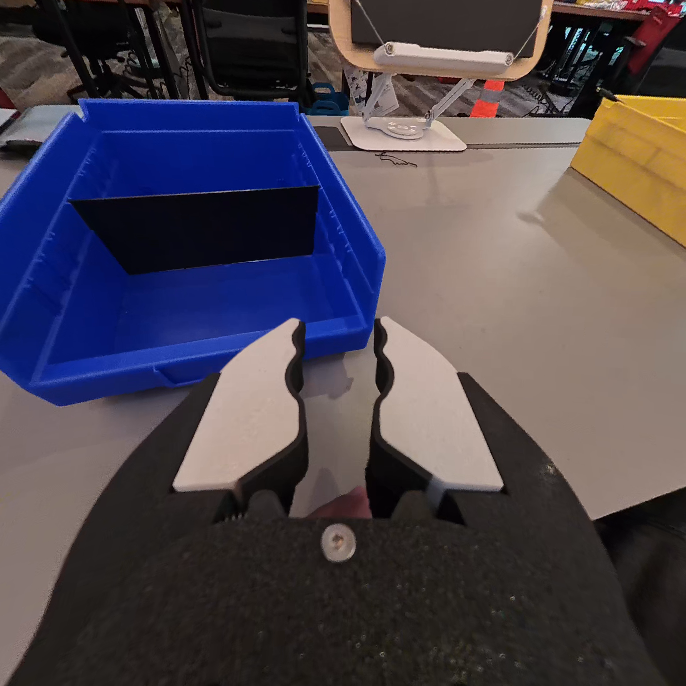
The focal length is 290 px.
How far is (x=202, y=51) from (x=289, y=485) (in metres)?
1.941

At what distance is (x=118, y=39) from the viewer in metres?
1.863

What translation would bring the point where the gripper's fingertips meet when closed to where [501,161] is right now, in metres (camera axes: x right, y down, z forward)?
(0.297, -0.328, 0.394)

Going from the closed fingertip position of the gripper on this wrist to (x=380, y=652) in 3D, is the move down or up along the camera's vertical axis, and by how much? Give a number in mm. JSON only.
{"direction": "down", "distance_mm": 51}

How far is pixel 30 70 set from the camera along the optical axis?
2676mm

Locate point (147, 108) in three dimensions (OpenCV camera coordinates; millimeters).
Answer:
(-198, -238, 291)

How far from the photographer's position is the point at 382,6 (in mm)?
378

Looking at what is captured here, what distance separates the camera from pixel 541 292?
1.051 ft

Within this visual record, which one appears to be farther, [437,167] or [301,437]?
[437,167]

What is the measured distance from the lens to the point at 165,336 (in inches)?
9.56

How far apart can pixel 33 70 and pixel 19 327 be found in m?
4.486

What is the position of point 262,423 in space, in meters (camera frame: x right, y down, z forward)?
(-0.021, 0.021, 0.075)

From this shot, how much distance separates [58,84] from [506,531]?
420.9cm

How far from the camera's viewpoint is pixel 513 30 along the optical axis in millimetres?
422

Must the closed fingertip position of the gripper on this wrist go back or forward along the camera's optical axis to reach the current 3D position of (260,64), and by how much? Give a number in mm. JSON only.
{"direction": "forward", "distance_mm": 1259}

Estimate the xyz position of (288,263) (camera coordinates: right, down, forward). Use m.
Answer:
(-0.058, -0.086, 0.310)

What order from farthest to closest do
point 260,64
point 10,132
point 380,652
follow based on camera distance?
point 260,64, point 10,132, point 380,652

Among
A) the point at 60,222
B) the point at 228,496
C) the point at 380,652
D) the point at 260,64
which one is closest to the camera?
the point at 380,652

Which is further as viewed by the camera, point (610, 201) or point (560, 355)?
point (610, 201)

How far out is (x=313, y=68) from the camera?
11.358 feet

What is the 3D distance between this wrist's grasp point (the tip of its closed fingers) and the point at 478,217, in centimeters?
36.8

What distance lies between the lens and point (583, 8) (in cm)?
192.9

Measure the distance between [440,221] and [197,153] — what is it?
311 mm

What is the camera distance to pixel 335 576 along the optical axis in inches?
1.78

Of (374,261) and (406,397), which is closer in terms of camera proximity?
(406,397)

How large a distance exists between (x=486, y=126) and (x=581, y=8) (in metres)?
2.518
